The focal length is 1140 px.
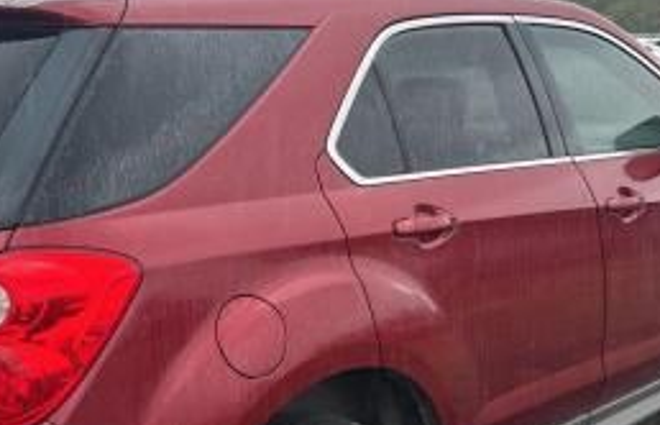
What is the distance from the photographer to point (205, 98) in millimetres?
2407

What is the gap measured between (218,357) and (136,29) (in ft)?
2.28

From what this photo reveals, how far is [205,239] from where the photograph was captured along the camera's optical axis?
88.3 inches

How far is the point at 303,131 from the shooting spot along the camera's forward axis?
2.54 metres

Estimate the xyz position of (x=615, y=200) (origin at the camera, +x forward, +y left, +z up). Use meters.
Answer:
(3.40, -0.85, 0.03)

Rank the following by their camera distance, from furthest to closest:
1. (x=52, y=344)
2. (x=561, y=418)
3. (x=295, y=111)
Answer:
(x=561, y=418) > (x=295, y=111) > (x=52, y=344)

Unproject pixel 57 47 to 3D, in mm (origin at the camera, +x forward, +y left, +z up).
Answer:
(2262, 538, 324)

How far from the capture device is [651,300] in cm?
358

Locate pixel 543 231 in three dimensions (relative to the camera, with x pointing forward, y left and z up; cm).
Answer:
(308, -57, -5)

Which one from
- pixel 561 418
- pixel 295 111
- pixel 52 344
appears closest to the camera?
pixel 52 344

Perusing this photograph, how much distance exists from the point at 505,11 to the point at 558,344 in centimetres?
97

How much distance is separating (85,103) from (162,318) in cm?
45

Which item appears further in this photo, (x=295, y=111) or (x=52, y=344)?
(x=295, y=111)

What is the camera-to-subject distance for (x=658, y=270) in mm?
3609

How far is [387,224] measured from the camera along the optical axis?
8.60 feet

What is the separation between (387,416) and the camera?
9.17ft

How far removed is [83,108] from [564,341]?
1.61 m

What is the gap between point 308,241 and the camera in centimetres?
243

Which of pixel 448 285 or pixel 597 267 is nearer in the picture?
pixel 448 285

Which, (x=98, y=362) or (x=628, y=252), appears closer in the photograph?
(x=98, y=362)

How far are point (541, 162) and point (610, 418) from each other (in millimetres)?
893

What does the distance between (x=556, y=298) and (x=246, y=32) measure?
1.18m

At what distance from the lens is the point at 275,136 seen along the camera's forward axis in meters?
2.48
